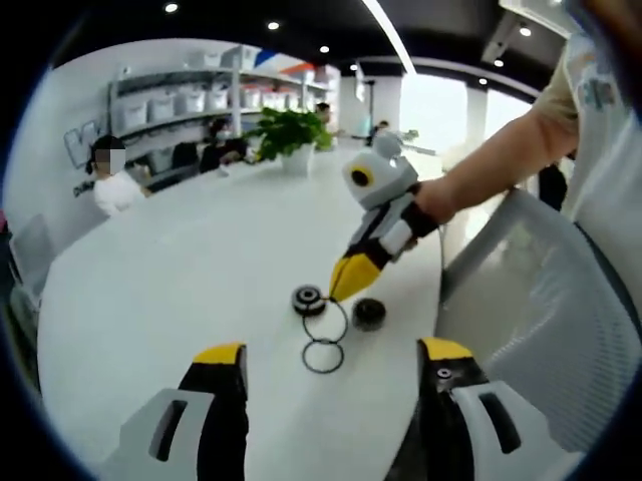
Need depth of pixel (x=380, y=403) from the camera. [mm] It's about 159 mm away.
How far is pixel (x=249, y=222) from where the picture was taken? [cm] About 47.6 cm.
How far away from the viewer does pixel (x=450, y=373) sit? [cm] 6.6 cm or so.
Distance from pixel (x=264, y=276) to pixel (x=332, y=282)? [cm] Estimated: 15.3 cm.
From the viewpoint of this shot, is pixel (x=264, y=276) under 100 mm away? no
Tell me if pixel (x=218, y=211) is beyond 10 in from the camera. yes
